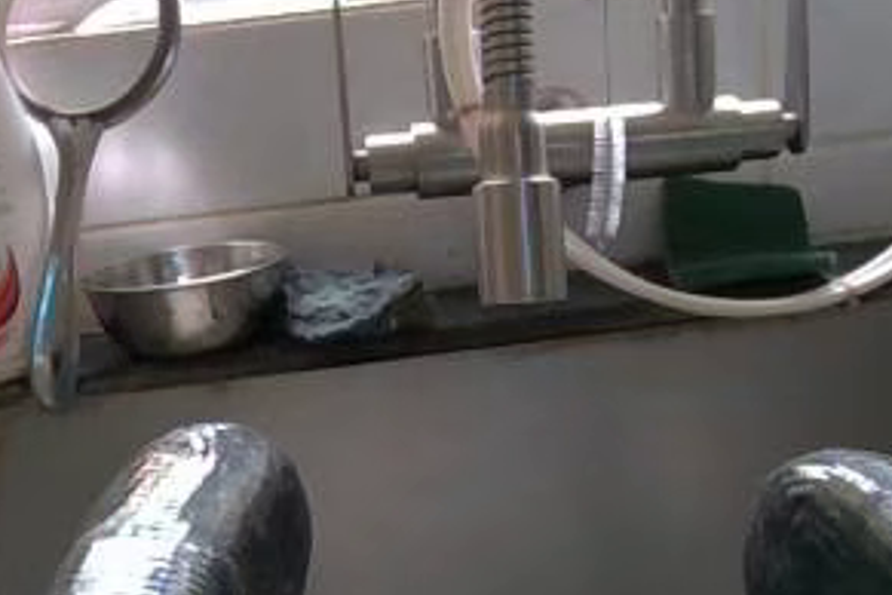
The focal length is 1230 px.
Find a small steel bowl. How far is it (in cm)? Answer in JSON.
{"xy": [185, 302], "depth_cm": 48.7}
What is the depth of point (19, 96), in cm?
49.6
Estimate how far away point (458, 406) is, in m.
0.509
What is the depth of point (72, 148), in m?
0.496
